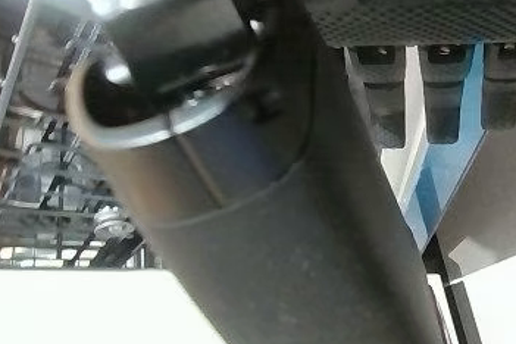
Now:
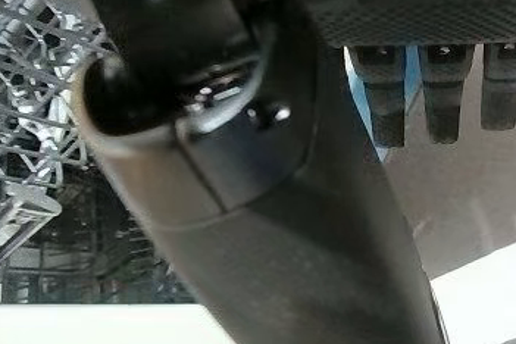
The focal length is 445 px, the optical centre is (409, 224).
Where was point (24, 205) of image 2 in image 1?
hidden
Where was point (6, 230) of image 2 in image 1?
hidden
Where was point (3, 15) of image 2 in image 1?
hidden
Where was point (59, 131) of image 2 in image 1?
hidden
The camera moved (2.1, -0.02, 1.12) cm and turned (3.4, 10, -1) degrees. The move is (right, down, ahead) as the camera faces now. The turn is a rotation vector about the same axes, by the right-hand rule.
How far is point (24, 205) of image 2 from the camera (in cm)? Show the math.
In image 1: hidden, so can't triangulate
Depth ~ 42.8 cm
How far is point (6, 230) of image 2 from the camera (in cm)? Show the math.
In image 1: hidden, so can't triangulate
Depth ~ 42.0 cm
